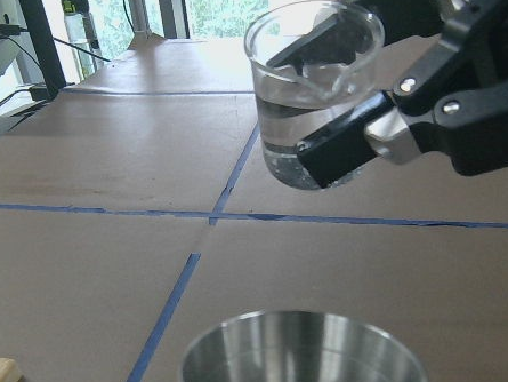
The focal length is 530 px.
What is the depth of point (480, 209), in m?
0.537
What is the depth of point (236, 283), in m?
0.471
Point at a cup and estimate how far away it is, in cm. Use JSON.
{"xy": [311, 50], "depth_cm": 17.5}
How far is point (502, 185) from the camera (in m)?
0.572
